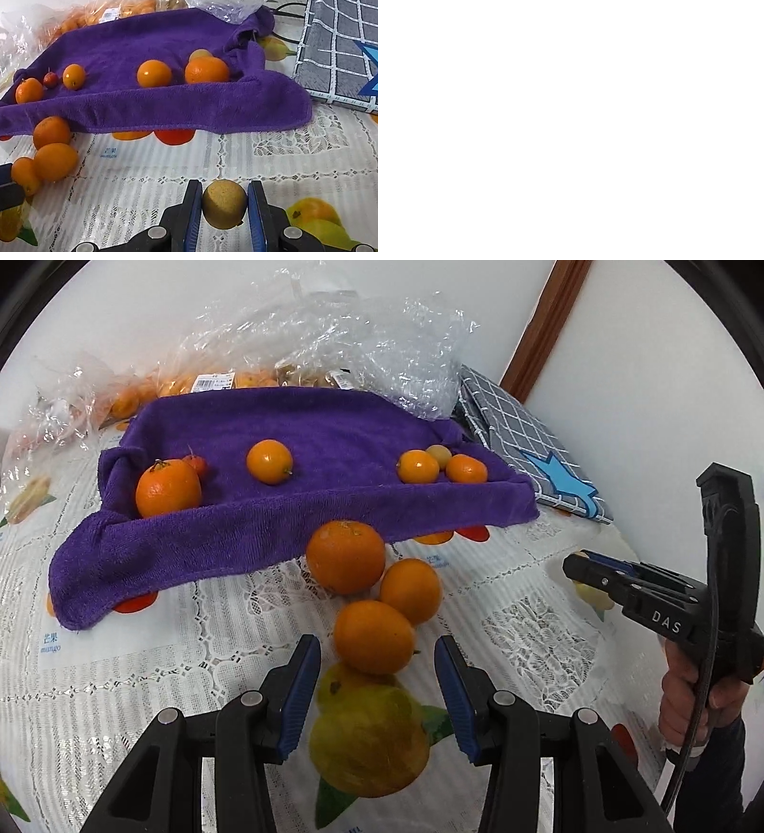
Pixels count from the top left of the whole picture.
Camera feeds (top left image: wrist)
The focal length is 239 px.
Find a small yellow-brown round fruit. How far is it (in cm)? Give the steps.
Position in the image: (223, 202)
Opposite edges: (224, 178), (224, 230)
Apparent size = 230 − 178 = 52 px
Physical size ≈ 2.5 cm
Depth = focal length × physical size ÷ apparent size = 239 × 2.5 ÷ 52 = 11.5 cm
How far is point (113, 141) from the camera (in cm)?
19.7
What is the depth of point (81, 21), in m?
0.426
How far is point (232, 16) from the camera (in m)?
0.288
